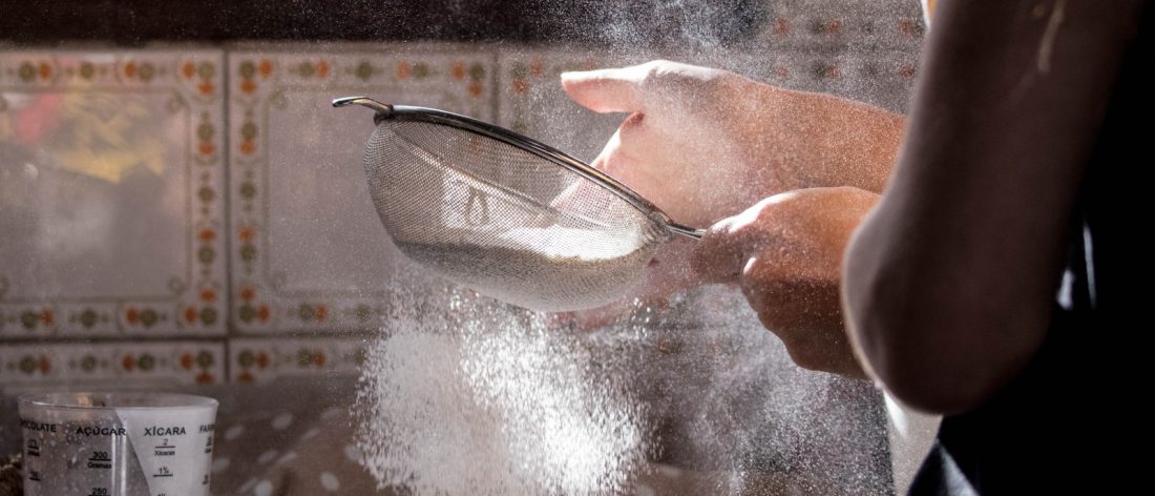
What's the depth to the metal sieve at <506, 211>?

0.802 metres.

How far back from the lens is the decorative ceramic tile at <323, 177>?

0.926 metres.

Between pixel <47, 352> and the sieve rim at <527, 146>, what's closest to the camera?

The sieve rim at <527, 146>.

